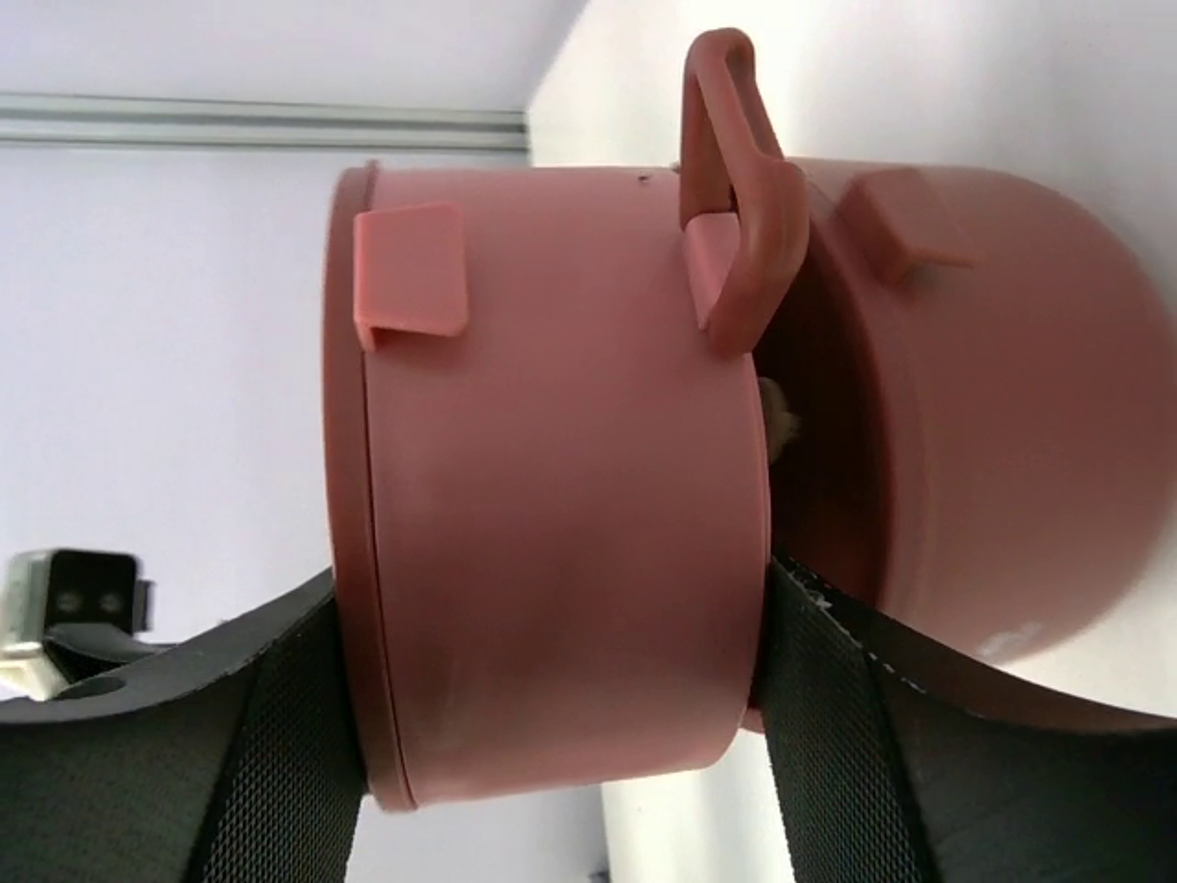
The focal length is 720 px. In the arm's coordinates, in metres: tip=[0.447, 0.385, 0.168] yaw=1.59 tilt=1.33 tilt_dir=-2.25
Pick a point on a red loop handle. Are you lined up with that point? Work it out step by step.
Red loop handle: pixel (732, 155)
Where the gripper would land if it went straight down: (1075, 494)
Gap right in the image ≈ 0.048 m, after correcting for the viewing angle (in raw pixels, the point is left of the landing spot)
Gap up in the image ≈ 0.068 m
Image right, in the arm's axes = (cos(yaw), sin(yaw)) = (cos(1.59), sin(1.59)) = (-0.019, 1.000)
Image up, in the arm's axes = (-sin(yaw), cos(yaw)) = (-1.000, -0.019)
Move = gap right · image right + gap up · image up = 0.048 · (-0.019, 1.000) + 0.068 · (-1.000, -0.019) = (-0.069, 0.047) m
Target = tip + move = (0.447, 0.385) + (-0.069, 0.047) = (0.378, 0.432) m
Length of the move = √((-0.069)² + 0.047²) = 0.083 m
Lined up (within 0.02 m)? 0.083 ≥ 0.02, so no
